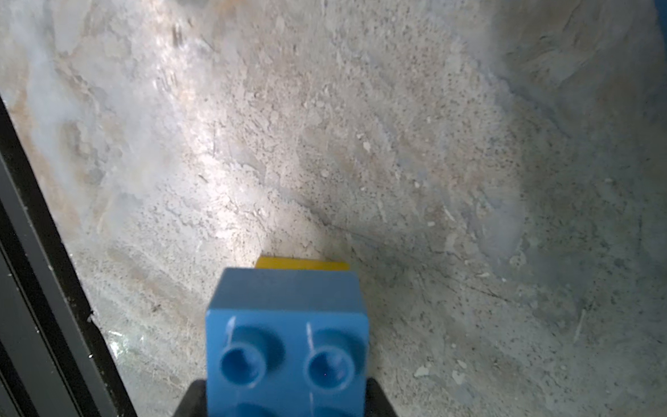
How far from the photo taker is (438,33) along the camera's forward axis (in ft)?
0.364

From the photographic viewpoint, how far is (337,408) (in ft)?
0.278

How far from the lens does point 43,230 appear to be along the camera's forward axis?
13.2 centimetres

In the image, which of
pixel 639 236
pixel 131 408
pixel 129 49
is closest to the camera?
pixel 129 49

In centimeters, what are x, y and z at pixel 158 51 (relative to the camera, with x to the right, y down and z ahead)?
(-5.4, -4.5, 11.0)

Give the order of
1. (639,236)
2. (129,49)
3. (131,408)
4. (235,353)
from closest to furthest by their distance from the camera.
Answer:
1. (235,353)
2. (129,49)
3. (639,236)
4. (131,408)

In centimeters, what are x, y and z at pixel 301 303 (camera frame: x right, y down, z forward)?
(-0.7, 1.9, 8.5)

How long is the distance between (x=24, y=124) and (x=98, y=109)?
0.029 m

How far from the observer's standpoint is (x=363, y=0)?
107mm

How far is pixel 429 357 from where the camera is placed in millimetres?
150

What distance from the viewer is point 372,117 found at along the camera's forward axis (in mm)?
119

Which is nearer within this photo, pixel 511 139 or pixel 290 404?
pixel 290 404

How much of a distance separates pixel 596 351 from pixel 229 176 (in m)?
0.136

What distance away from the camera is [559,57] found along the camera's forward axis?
0.375 feet

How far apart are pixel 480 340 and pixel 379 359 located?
35mm

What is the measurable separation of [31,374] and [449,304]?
17.3 centimetres

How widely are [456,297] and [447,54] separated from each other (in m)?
0.074

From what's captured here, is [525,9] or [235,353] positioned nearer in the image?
[235,353]

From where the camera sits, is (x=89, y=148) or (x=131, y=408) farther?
(x=131, y=408)

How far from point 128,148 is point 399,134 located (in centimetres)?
8.9

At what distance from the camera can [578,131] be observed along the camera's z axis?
0.122 m

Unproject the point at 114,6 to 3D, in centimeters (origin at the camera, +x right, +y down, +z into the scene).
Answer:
(-6.7, -5.7, 10.5)

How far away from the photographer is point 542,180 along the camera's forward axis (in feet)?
0.416
